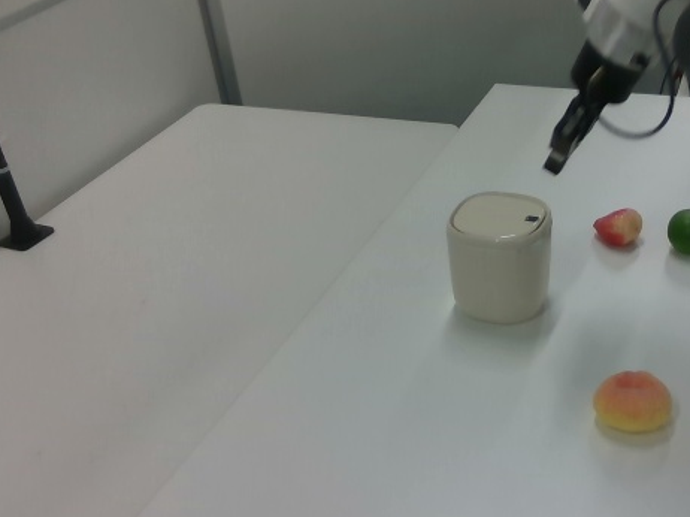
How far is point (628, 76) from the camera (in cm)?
100.7
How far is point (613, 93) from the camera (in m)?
1.022
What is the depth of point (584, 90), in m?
1.028
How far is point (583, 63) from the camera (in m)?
1.021
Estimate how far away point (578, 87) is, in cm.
103.3
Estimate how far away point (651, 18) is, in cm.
94.7
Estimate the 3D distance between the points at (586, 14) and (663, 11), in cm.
10.5
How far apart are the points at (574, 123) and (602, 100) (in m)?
0.040
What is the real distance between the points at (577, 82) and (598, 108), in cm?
6.1
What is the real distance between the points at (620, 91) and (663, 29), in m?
0.088
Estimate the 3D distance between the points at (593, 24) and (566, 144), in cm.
13.6
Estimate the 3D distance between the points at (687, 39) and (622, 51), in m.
0.118
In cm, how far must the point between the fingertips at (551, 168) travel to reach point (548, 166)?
1.8
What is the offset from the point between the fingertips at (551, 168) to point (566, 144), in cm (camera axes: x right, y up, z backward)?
0.7, 1.2, 9.1
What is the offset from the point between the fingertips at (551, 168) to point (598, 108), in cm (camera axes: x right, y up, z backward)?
4.7, 5.9, 6.8
